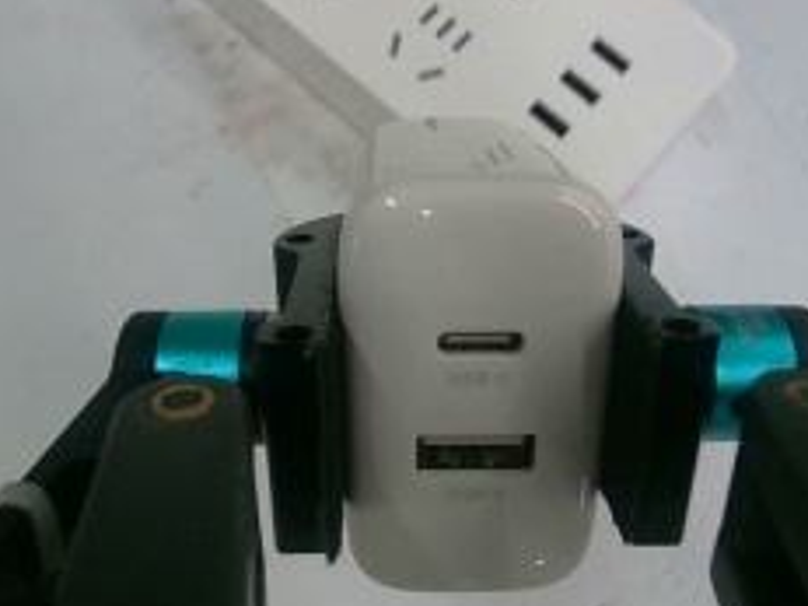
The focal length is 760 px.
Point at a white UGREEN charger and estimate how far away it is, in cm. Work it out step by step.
Pixel: (480, 239)
Opposite edges: (348, 355), (606, 355)
Size in pixels = 606 - 348 = 258 px
Physical size ≈ 3.1 cm
Depth = focal length · physical size / size in pixels = 760 · 3.1 / 258 = 9.1 cm
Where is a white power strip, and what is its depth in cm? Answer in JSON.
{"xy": [438, 8], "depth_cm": 22.2}
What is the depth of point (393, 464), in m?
0.097
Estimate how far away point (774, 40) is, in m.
0.259
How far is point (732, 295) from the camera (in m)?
0.237
